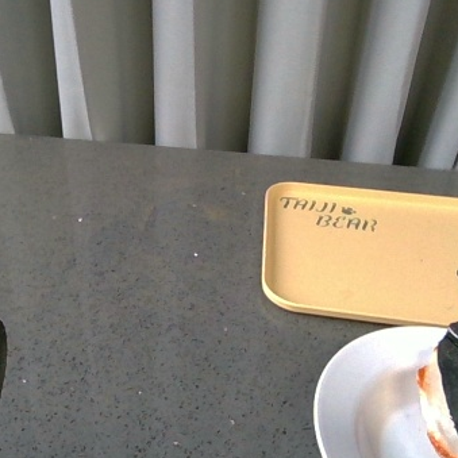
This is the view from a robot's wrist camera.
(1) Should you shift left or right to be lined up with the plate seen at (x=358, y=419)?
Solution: The plate seen at (x=358, y=419)? right.
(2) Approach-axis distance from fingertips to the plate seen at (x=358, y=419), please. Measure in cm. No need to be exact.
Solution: I'd say 17 cm.
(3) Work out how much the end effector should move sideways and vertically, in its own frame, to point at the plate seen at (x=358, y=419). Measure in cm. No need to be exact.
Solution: Shift 12 cm right and 22 cm down.
